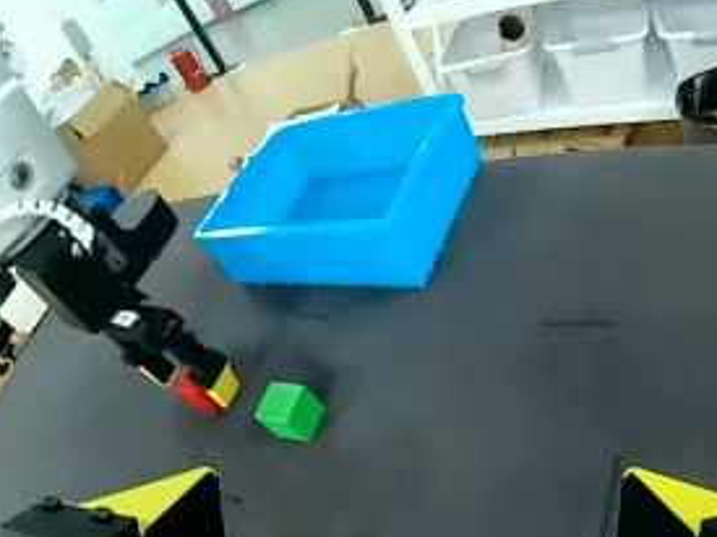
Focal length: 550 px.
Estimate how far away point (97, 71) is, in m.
3.712
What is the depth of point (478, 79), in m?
1.558
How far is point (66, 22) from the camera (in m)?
3.333
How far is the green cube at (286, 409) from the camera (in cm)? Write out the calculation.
True span ≈ 4.6 cm
Opposite edges: (262, 397), (323, 427)
Span in pixels = √((323 - 262)² + (427 - 397)²) = 68 px
Depth = focal length · true span / span in pixels = 550 · 4.6 / 68 = 37.2 cm
